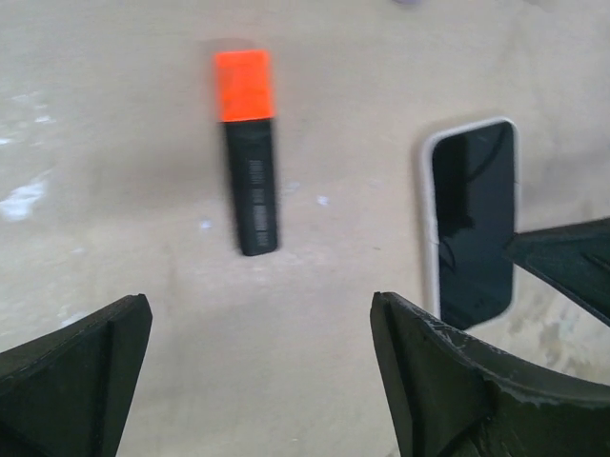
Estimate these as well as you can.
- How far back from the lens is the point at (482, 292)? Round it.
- 0.30 m
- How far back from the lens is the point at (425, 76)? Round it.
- 0.25 m
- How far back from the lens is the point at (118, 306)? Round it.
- 0.12 m
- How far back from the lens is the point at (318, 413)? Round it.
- 0.29 m
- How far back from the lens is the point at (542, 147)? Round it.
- 0.31 m
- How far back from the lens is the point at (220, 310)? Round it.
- 0.24 m
